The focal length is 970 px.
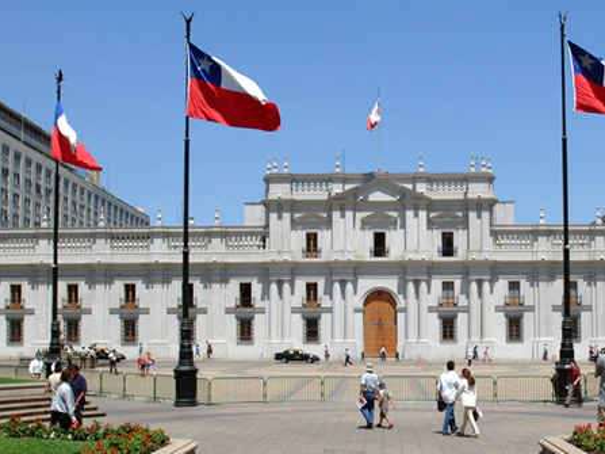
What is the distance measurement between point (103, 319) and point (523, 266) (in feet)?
94.4

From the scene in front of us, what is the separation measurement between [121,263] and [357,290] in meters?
16.2

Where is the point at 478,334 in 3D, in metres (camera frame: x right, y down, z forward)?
(11.86, 7.23, 64.94)

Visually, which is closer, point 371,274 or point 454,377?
point 454,377

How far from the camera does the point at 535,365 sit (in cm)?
5731

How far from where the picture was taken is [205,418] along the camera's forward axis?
2402cm

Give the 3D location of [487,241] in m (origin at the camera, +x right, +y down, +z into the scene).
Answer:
(12.63, 1.02, 65.56)

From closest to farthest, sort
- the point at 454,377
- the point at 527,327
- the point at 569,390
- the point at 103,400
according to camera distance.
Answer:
the point at 454,377 < the point at 569,390 < the point at 103,400 < the point at 527,327

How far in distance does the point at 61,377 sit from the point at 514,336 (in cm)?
5135

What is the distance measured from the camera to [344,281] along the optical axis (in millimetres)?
66577

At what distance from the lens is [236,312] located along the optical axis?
67062mm

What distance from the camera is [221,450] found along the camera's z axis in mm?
17168

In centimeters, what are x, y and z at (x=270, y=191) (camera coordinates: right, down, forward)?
(-218, -240, 6691)

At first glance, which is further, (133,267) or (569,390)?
(133,267)

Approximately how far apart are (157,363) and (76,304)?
358 inches

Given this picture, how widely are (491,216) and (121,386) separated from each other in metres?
39.8

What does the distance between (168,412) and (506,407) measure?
30.6ft

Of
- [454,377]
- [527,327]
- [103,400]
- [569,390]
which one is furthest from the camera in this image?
[527,327]

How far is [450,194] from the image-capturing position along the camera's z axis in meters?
66.0

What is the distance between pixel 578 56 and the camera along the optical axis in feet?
80.4

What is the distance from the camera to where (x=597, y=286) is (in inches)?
2542

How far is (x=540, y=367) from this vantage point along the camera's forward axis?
54.2 metres

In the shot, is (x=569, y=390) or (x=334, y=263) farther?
(x=334, y=263)
